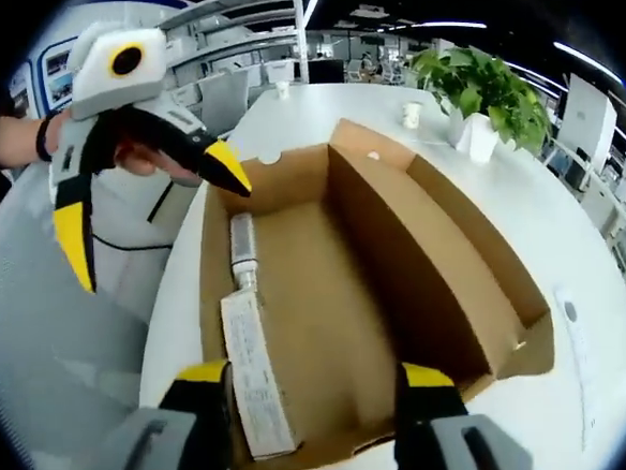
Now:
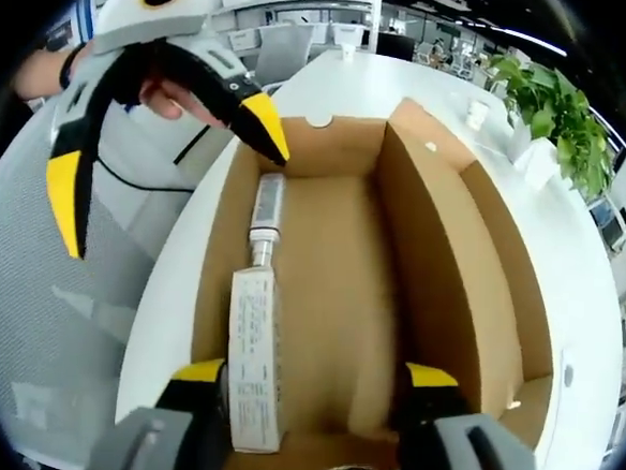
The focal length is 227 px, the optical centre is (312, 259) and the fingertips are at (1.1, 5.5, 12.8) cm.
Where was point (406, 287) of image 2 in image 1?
[384, 285]
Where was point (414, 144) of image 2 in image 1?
[357, 158]
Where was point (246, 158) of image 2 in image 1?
[214, 203]
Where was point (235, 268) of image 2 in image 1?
[222, 296]
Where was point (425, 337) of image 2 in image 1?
[413, 322]
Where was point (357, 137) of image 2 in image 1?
[306, 165]
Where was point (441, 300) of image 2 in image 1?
[420, 289]
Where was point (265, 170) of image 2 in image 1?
[232, 212]
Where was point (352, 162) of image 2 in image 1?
[306, 188]
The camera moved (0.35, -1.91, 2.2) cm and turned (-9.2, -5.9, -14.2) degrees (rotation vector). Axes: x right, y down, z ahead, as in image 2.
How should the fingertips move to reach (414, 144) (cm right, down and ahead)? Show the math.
Same point in image 1: (357, 158)
Lens distortion: too large to triangulate
Depth ≈ 20.5 cm
Right of the camera ≈ 11.0 cm
Down from the camera ≈ -12.5 cm
Offset = (right, down, depth) - fingertips = (11.0, -12.5, 20.5) - (1.1, 5.5, 12.8) = (9.9, -18.0, 7.7) cm
Between the fingers? no
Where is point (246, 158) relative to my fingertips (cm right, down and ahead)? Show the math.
Same point in image 1: (214, 203)
Lens distortion: too large to triangulate
Depth ≈ 20.0 cm
Right of the camera ≈ -6.6 cm
Down from the camera ≈ -10.0 cm
Offset = (right, down, depth) - fingertips = (-6.6, -10.0, 20.0) - (1.1, 5.5, 12.8) = (-7.7, -15.5, 7.2) cm
Between the fingers? no
